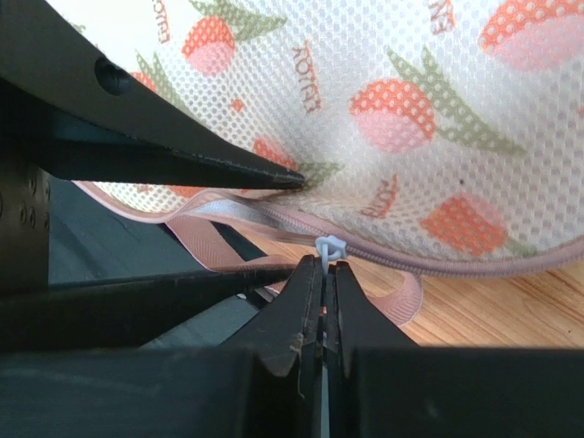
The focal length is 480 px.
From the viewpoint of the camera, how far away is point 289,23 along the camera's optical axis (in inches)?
6.17

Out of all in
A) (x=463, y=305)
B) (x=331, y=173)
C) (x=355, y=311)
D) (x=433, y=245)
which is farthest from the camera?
(x=463, y=305)

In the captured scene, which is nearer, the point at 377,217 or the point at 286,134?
the point at 377,217

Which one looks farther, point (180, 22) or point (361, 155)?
point (180, 22)

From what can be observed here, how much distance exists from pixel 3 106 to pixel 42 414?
0.073 metres

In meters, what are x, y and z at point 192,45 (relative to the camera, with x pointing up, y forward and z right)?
(0.067, 0.184, -0.038)

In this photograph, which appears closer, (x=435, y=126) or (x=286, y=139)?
(x=435, y=126)

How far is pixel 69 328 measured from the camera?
9.0cm

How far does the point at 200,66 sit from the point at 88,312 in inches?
4.60

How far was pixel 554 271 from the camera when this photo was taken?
0.162 m

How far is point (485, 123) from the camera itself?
0.122 meters

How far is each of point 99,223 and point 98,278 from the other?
36 millimetres

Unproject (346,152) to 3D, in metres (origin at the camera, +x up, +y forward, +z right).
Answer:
(0.021, 0.150, 0.018)

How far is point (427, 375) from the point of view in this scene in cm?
3.3

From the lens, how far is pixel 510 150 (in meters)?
0.119

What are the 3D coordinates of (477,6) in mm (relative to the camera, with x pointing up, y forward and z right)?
(57, 123, 50)

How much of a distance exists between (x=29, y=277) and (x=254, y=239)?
12.1 cm

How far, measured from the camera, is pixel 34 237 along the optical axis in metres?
0.135

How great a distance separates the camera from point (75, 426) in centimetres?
3.3

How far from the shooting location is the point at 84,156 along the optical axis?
127 mm

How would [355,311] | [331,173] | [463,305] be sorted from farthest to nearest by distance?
1. [463,305]
2. [331,173]
3. [355,311]

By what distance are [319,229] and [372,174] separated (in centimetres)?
2.4

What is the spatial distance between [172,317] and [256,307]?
132 millimetres
